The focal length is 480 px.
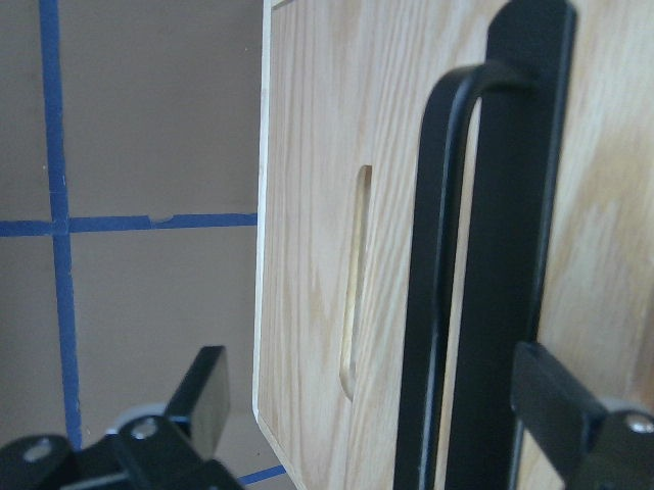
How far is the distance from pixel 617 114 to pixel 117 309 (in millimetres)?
324

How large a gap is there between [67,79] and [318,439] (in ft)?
0.882

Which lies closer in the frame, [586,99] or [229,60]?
[586,99]

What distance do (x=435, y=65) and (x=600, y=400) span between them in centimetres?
12.5

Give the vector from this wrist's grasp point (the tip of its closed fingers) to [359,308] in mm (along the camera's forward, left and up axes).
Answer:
(86, -1, 5)

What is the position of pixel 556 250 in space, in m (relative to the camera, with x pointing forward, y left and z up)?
(0.138, -0.064, -0.002)

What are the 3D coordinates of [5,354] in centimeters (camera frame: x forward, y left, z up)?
(31.2, 21.6, -7.3)

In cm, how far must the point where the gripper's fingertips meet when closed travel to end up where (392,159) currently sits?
9.0

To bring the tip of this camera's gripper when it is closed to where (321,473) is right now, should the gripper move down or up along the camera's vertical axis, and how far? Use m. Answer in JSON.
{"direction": "down", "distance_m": 0.101}

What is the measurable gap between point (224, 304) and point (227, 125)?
5.42 inches

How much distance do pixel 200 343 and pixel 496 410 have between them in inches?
10.78

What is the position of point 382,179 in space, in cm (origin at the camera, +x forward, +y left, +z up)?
(21.5, -2.1, 2.9)

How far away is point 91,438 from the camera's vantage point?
352mm

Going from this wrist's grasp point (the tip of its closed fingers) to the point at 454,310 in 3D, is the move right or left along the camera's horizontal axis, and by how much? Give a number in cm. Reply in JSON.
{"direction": "right", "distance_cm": 2.9}

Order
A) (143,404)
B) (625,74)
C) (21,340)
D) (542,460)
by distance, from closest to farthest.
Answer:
(625,74), (542,460), (21,340), (143,404)

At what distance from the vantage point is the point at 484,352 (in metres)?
0.153

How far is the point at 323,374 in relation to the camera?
11.09 inches

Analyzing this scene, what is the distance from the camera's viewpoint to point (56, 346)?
1.068 ft

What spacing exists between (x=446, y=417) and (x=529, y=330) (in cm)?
4.9

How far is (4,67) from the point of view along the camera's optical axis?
27.6 centimetres

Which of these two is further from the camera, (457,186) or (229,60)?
(229,60)

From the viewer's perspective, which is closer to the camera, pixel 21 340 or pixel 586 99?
pixel 586 99

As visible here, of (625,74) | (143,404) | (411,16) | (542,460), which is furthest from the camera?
(143,404)

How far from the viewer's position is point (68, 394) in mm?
337

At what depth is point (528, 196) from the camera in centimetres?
13.9

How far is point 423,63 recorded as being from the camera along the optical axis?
0.609 feet

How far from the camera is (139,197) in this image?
32.8cm
